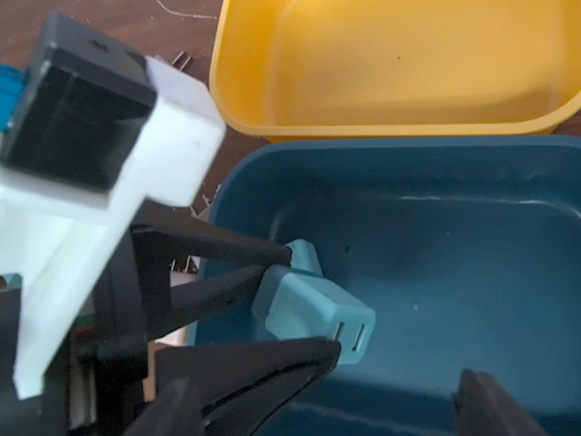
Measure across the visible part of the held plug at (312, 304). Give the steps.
True size ≈ 5.6 cm
Edge pixels: (268, 273), (366, 344)
Size in pixels = √((366 − 268)² + (344 − 273)²) = 121 px
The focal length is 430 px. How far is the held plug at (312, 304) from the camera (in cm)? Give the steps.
Depth = focal length × true size / size in pixels = 430 × 5.6 / 121 = 19.9 cm
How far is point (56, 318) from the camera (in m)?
0.115
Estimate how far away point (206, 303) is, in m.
0.205
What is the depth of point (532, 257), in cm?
25.8
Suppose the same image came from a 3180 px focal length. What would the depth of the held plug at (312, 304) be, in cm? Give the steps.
Depth = focal length × true size / size in pixels = 3180 × 5.6 / 121 = 147.2 cm
